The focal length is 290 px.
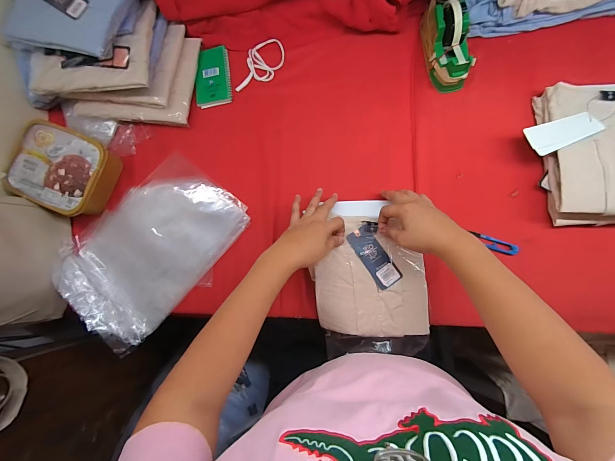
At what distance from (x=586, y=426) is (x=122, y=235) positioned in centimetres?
78.7

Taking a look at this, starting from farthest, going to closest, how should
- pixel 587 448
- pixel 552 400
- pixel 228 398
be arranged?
pixel 228 398
pixel 552 400
pixel 587 448

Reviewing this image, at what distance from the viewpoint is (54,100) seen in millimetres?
659

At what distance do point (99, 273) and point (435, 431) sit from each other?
67.4 cm

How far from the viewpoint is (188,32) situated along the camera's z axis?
2.177 feet

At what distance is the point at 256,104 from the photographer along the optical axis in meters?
0.65

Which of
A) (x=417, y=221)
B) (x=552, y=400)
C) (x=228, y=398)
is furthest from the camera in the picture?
(x=228, y=398)

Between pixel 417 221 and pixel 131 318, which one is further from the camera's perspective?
pixel 131 318

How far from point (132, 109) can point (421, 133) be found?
63.3cm

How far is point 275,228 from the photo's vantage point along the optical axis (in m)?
0.60

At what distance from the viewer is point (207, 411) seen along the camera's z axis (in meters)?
0.34

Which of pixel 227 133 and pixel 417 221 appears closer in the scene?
pixel 417 221

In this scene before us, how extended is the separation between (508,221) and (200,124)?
68.2cm

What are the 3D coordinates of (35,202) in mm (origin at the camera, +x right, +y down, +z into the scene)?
(-569, -58, 604)

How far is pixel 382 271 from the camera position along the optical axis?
53.7cm

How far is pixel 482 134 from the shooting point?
56.4 cm

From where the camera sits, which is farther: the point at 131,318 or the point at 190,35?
the point at 190,35

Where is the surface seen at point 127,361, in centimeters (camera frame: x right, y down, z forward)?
(-51.0, 37.0, 81.7)

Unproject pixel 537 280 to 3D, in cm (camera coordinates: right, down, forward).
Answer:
(44.2, 9.7, 55.5)

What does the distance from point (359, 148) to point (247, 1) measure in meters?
0.37

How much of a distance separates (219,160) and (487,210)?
0.57 meters

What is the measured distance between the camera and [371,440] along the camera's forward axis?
0.25 metres

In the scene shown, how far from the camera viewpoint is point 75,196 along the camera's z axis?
601mm
